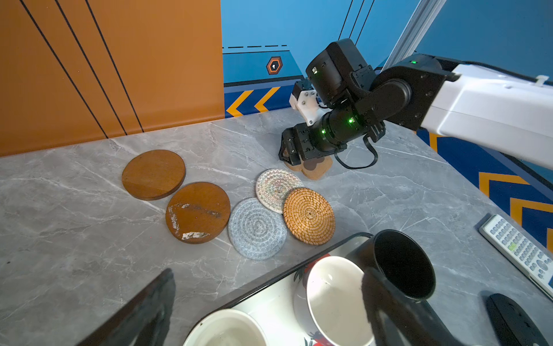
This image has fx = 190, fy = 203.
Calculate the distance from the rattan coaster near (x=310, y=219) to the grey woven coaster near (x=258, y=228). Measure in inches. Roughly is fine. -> Around 4 in, point to point.
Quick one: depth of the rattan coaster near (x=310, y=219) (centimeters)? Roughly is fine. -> It's roughly 37 cm from the lens.
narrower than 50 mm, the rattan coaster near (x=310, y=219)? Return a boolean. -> false
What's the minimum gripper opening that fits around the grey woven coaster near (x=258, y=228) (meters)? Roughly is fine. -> 0.11 m, roughly.
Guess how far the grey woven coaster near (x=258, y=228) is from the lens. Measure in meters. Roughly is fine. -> The grey woven coaster near (x=258, y=228) sits about 0.35 m away.
